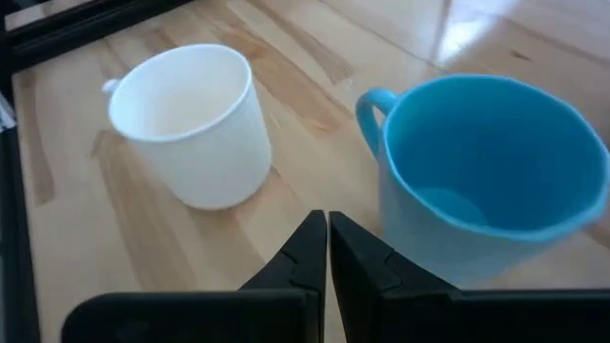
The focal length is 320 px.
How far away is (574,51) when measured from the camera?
29.9 cm

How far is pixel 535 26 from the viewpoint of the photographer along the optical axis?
12.89 inches

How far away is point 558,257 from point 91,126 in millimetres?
400

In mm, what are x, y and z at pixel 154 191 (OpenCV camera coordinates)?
(-122, 17, 257)

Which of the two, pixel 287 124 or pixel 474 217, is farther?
pixel 287 124

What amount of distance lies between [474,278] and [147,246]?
211 millimetres

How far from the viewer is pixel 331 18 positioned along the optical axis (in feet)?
1.237

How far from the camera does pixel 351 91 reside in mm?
300

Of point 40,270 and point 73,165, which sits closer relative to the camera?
point 40,270

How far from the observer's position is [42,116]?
0.332 m

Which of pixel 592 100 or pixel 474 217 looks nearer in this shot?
pixel 474 217

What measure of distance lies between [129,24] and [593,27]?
539 millimetres

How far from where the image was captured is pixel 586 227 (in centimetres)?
20.2

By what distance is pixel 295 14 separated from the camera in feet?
1.285

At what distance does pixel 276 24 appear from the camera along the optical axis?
0.383 m

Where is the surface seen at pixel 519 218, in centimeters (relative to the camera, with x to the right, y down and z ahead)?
(11.4, 2.5, 16.8)

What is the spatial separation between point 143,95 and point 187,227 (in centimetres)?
9.8

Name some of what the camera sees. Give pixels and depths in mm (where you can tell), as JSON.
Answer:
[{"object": "white mug", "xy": [189, 122]}, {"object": "light blue mug", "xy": [491, 171], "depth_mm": 184}]
